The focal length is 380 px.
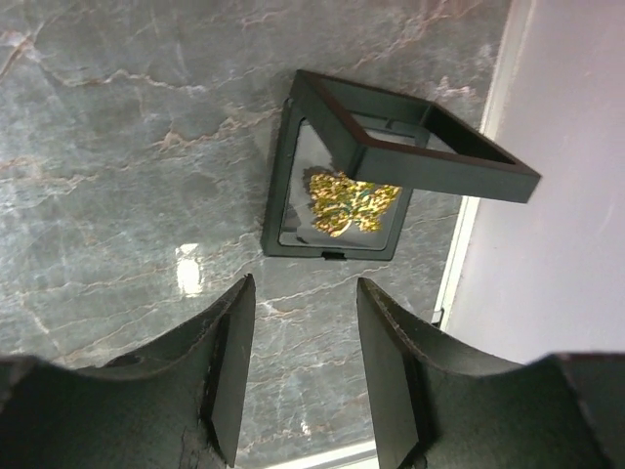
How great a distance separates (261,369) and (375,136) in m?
0.14

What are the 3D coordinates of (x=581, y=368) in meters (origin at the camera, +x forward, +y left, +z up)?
(0.034, -0.024, -0.012)

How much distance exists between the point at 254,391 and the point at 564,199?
208mm

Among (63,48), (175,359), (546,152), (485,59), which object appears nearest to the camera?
(175,359)

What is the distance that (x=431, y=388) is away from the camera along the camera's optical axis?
0.200 ft

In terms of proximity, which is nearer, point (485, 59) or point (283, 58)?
point (283, 58)

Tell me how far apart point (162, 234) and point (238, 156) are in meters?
0.05

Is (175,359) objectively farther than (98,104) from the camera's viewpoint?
No

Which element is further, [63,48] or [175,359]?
[63,48]

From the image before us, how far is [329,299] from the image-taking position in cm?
20.9

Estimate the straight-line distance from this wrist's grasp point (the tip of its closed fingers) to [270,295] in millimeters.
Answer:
51

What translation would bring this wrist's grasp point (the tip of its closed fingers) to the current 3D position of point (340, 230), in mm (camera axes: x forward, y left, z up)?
(32, -16, 23)

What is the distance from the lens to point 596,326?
8.08 inches

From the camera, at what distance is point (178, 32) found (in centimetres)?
13.7

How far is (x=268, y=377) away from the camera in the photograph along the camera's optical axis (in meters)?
0.22

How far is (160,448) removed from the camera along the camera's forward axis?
6.1 centimetres

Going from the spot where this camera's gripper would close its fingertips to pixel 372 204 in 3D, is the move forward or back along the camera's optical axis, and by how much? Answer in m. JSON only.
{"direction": "forward", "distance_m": 0.029}

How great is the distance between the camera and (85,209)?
0.493 ft

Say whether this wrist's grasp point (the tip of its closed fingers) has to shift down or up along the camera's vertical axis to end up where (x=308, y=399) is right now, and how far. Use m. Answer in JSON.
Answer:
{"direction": "down", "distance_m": 0.080}

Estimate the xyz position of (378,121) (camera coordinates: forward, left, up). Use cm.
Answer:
(16.2, -2.9, 4.8)

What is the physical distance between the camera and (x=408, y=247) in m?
0.21

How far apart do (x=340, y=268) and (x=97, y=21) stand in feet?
0.48

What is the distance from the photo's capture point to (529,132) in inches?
9.17

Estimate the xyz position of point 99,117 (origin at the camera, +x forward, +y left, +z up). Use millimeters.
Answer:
(139, 78, 43)

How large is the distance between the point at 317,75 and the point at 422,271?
127 millimetres

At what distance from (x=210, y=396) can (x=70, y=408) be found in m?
0.04

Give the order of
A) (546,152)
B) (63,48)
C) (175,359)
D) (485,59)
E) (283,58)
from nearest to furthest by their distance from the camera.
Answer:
(175,359) < (63,48) < (283,58) < (485,59) < (546,152)
